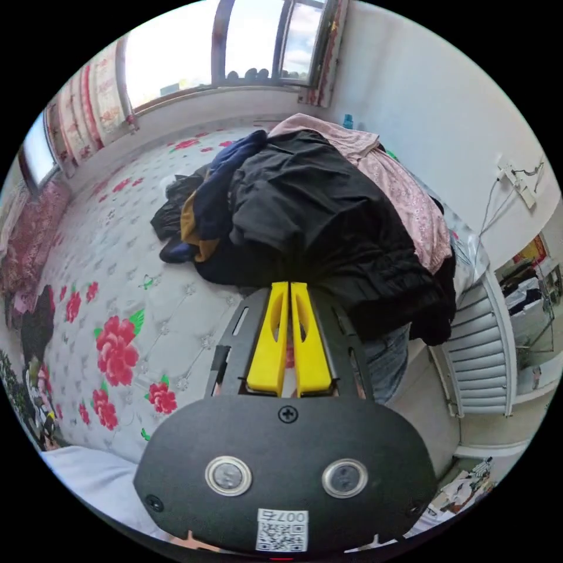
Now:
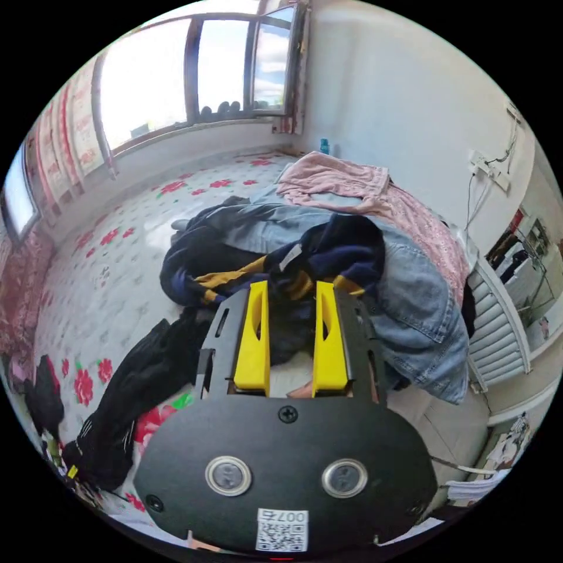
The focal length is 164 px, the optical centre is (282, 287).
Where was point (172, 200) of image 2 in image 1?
[182, 155]
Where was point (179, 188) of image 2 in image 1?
[191, 145]
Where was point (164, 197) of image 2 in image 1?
[176, 153]
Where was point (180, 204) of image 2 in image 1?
[187, 159]
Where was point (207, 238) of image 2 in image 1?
[192, 184]
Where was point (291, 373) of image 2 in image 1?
[228, 306]
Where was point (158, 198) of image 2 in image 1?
[170, 153]
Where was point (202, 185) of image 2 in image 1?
[212, 144]
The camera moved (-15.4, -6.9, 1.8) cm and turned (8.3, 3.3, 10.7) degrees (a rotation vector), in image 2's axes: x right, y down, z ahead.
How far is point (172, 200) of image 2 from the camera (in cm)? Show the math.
Match in image 1: (182, 155)
Lens distortion: too large to triangulate
Depth by eye ≈ 75.0 cm
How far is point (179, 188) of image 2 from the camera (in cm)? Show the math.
Match in image 1: (191, 145)
Lens distortion: too large to triangulate
Depth by eye ≈ 84.0 cm
